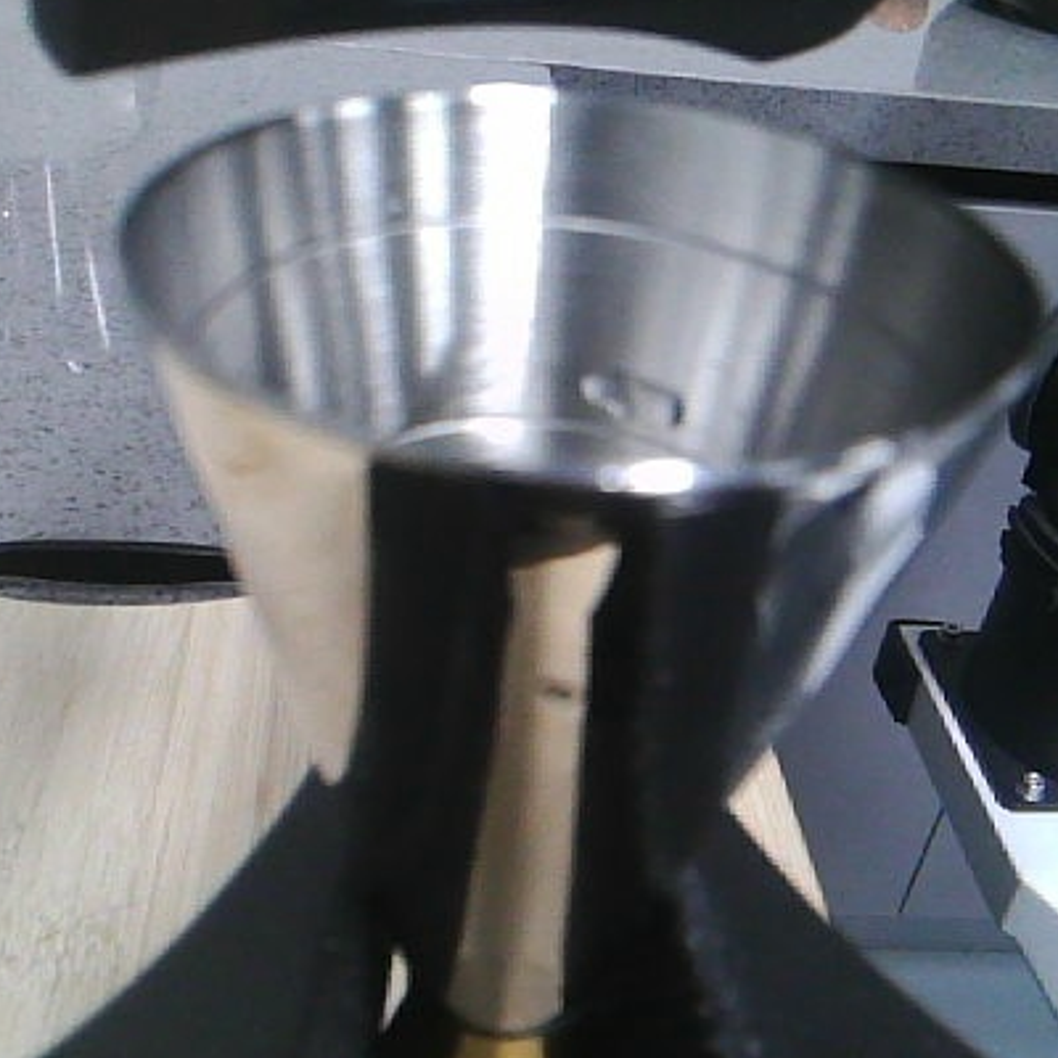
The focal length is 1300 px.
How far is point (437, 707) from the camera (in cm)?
6.9
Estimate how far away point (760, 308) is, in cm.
11.7
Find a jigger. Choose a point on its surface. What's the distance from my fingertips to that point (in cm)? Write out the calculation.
Where the fingertips would meet: at (504, 806), depth ≈ 11.6 cm
Jigger: at (580, 403), depth ≈ 12.7 cm
Forward = object depth − fingertip depth = 12.7 − 11.6 = 1.1 cm
Right of the fingertips ≈ 0.7 cm
Down from the fingertips ≈ -3.6 cm
Distance = √(forward² + right² + down²) = √(1.1² + 0.7² + (-3.6)²) = 3.8 cm
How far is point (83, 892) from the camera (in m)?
0.22
